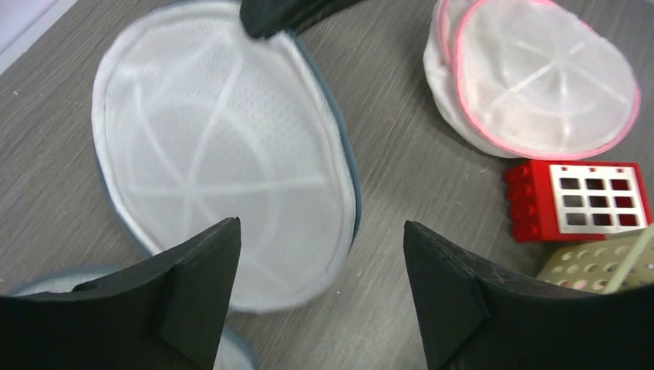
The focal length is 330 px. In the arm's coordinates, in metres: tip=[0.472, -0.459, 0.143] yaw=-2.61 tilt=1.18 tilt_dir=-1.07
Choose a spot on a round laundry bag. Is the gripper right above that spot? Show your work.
Round laundry bag: at (221, 142)
Going straight down, the gripper lands at: (321, 226)
Offset right in the picture ≈ -0.047 m
Offset up in the picture ≈ 0.037 m
Picture right, in the arm's axes = (cos(yaw), sin(yaw)) = (cos(-2.61), sin(-2.61)) = (-0.862, -0.507)
Picture up, in the arm's axes = (-sin(yaw), cos(yaw)) = (0.507, -0.862)
Move = offset right × picture right + offset up × picture up = -0.047 × (-0.862, -0.507) + 0.037 × (0.507, -0.862) = (0.059, -0.008) m
Target = tip + move = (0.472, -0.459) + (0.059, -0.008) = (0.531, -0.467) m
Length of the move = √(0.059² + (-0.008)²) = 0.060 m
Lined up (within 0.02 m)? 0.060 ≥ 0.02, so no
